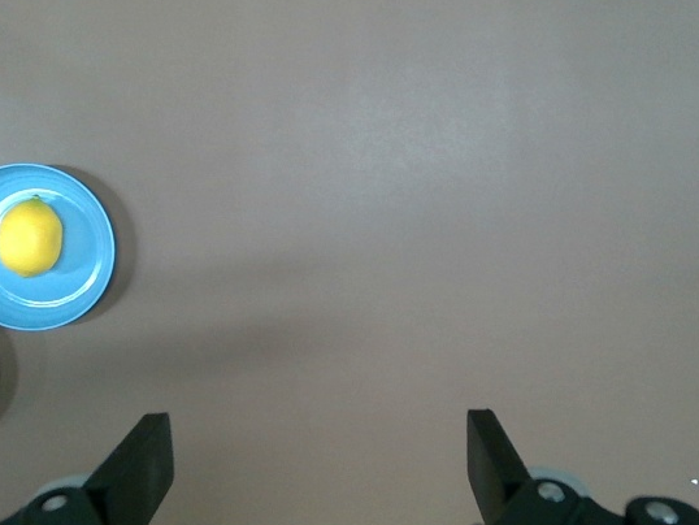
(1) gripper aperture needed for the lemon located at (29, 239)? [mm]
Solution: 76 mm
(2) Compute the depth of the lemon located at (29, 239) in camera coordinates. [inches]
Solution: 22 in
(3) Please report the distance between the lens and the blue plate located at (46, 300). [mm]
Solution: 607 mm
